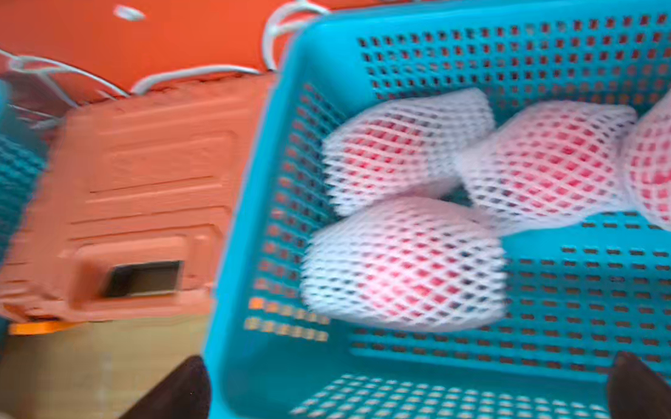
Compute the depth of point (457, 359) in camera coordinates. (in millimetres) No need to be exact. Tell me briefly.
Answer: It's 291 mm away.
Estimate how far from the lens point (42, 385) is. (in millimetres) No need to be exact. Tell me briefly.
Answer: 430 mm, roughly.
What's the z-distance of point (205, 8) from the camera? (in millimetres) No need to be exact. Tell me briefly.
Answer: About 344 mm from the camera.
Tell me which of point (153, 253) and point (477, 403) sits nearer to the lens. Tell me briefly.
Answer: Point (477, 403) is nearer.
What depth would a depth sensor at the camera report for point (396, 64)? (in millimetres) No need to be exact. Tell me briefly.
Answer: 317 mm from the camera.
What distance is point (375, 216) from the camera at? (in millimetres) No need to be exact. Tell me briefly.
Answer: It's roughly 275 mm from the lens.
